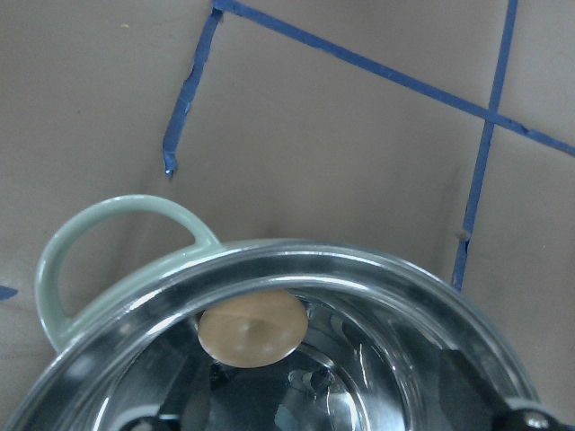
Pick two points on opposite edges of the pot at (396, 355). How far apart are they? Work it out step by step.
Actual size: about 18.1 cm
Opposite edges: (39, 312), (480, 312)
Apparent size = 480 - 39 = 441 px
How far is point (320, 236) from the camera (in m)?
0.307
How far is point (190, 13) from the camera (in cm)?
29.9
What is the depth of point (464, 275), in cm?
33.4
